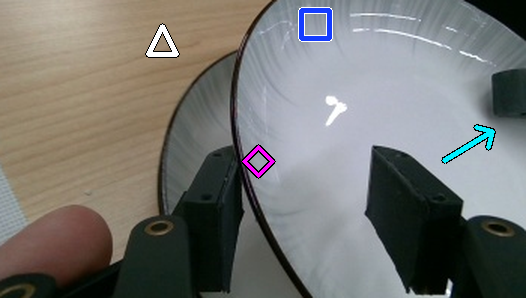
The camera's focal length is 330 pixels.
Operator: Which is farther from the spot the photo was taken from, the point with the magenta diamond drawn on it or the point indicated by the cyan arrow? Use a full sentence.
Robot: From the camera's viewpoint, the farther of the point with the magenta diamond drawn on it and the point indicated by the cyan arrow is the point indicated by the cyan arrow.
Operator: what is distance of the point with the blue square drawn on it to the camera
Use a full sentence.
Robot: The camera is separated from the point with the blue square drawn on it by 171 millimetres.
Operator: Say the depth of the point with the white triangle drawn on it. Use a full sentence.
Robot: The point with the white triangle drawn on it lies at roughly 214 millimetres from the camera.
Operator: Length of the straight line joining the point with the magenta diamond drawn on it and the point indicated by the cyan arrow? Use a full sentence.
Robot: The point with the magenta diamond drawn on it and the point indicated by the cyan arrow are 142 millimetres apart.
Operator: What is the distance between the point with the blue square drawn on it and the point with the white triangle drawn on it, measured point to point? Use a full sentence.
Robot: The real-world distance between the point with the blue square drawn on it and the point with the white triangle drawn on it is approximately 101 millimetres.
